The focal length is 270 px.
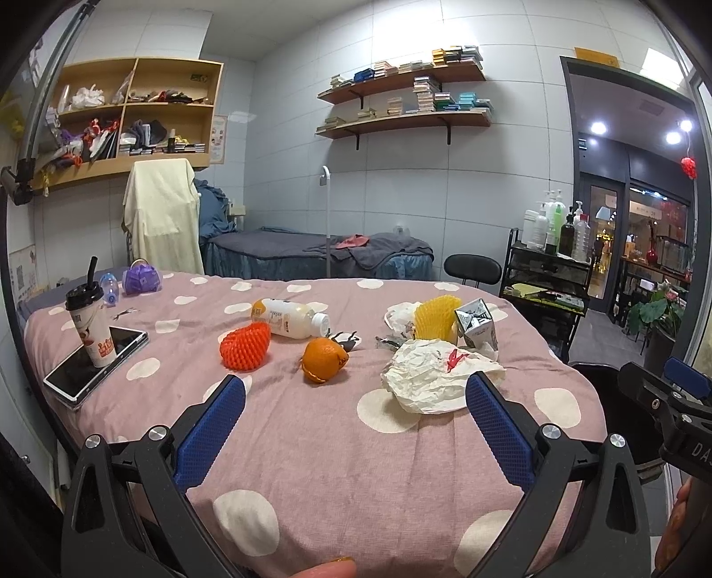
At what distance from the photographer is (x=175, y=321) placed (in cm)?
50.3

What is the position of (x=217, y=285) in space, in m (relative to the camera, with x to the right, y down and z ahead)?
(-0.448, -0.043, 0.796)

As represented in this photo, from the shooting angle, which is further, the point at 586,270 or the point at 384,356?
the point at 586,270

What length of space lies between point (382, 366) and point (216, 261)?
6.066ft

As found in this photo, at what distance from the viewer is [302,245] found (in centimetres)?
149.8

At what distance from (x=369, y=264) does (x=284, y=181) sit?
67.36 inches

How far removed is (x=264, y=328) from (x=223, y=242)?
5.704 ft

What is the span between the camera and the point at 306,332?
1.446ft

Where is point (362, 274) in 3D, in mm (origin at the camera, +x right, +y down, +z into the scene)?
(19, -96, 1094)

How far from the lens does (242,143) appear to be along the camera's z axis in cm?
259.1

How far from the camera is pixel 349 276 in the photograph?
1.099 m

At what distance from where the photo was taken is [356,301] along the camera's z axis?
0.614 metres

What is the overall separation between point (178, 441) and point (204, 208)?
2597mm

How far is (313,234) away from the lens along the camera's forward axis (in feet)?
6.829

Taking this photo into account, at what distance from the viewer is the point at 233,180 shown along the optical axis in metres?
2.652

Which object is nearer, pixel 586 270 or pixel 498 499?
pixel 498 499

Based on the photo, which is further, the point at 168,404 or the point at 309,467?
the point at 168,404

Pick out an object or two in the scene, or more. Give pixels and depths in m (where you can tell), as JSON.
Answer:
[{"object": "crushed milk carton", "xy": [479, 329], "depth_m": 0.350}, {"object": "phone", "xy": [74, 373]}, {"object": "red foam net", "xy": [245, 347]}, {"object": "crumpled white wrapper", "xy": [434, 374], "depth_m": 0.289}, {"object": "orange peel", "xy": [324, 359], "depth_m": 0.325}, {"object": "lidded cup", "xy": [91, 327]}]
